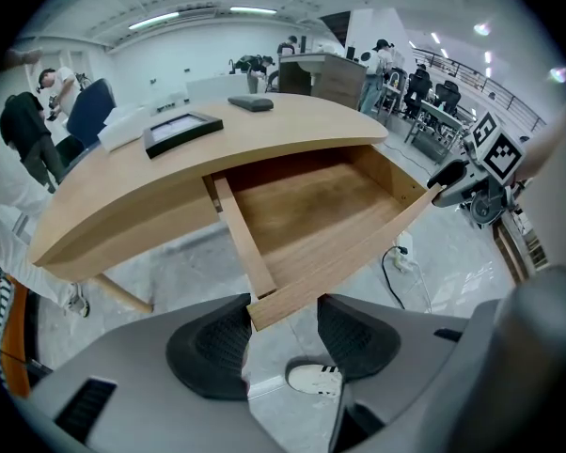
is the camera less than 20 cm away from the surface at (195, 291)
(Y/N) N
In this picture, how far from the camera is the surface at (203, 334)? 4.6 cm
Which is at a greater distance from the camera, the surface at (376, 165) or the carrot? I don't see the carrot anywhere in the frame.
